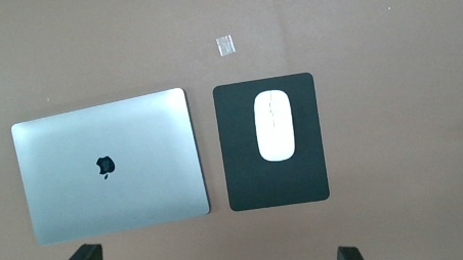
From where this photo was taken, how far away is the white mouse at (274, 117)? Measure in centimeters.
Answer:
about 63.8 centimeters
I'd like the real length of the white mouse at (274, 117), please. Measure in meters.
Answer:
about 0.115 meters
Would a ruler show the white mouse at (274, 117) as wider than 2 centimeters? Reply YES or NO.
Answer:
YES
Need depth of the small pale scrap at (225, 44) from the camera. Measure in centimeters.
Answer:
about 64.1 centimeters
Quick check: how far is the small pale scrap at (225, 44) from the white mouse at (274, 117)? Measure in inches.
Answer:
about 5.5 inches
